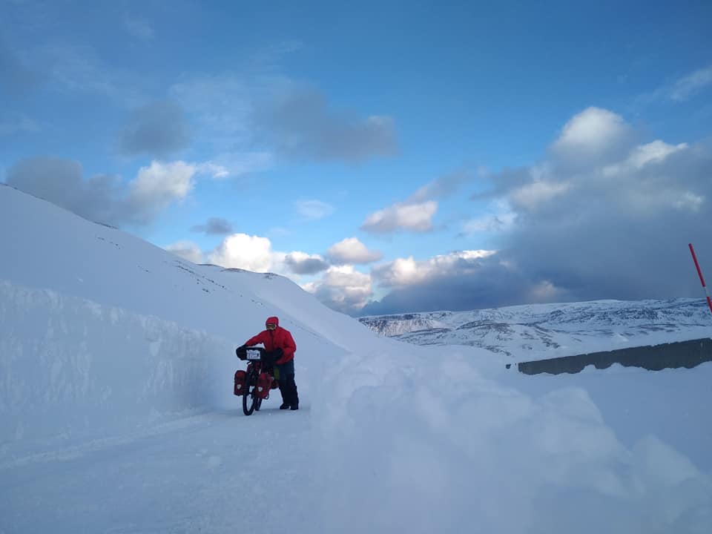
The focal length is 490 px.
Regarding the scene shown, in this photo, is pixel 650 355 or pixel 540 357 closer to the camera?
pixel 650 355

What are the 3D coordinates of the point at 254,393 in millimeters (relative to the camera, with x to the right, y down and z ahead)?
(-1666, 2066, 7945)

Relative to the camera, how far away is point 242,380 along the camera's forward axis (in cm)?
805

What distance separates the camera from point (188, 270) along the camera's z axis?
21.6 meters

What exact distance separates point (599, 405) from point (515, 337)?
62.2m

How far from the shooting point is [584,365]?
7273 mm

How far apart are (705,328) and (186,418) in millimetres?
7331

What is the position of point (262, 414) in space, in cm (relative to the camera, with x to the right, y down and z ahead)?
(-150, 237, 783)

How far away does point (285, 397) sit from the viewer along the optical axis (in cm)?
846

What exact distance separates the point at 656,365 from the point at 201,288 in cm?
1440

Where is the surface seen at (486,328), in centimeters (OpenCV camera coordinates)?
(1924, 900, 7150)

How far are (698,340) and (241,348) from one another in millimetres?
6440

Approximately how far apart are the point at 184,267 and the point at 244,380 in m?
15.6

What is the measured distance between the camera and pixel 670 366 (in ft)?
19.0

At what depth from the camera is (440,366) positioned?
2.12 m

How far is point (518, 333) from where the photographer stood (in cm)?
6662

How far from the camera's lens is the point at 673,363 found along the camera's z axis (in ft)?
18.9

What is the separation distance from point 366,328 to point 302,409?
29.1 m

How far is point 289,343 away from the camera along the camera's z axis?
28.2 feet
